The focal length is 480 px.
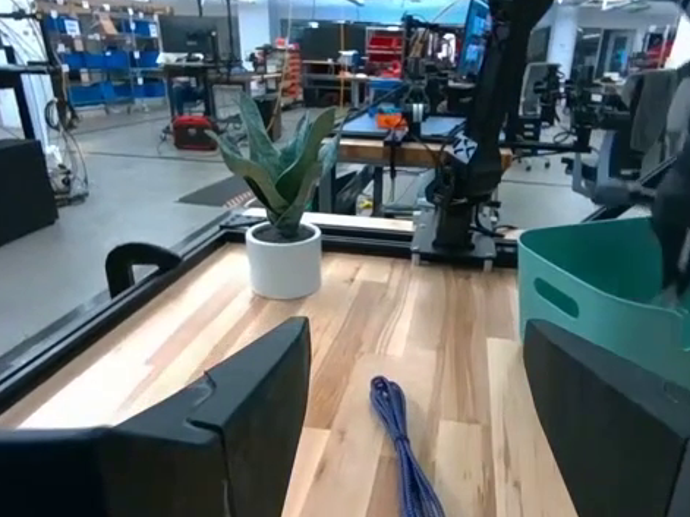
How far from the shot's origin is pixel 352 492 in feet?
1.125

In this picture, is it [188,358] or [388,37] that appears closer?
[188,358]

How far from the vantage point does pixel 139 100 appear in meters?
5.516

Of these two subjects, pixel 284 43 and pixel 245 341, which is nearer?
pixel 245 341

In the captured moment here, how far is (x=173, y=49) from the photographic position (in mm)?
5017

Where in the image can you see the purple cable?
(406, 447)

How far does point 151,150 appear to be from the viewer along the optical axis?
540.3 centimetres

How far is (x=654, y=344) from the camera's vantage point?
35.7 cm

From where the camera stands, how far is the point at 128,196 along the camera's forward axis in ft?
12.925

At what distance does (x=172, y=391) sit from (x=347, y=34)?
465.3cm

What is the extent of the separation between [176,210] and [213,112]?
2000 millimetres

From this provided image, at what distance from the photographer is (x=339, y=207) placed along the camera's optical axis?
2.117m

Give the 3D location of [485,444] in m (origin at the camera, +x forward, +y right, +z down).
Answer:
(0.380, 0.116, 0.153)

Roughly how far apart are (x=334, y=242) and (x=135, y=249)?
0.285 m

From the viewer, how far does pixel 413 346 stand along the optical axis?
51.4cm

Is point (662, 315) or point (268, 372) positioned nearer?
point (268, 372)

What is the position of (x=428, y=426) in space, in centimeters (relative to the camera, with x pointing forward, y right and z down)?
(40.1, 7.2, 14.4)

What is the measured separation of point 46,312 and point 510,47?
2.363 metres
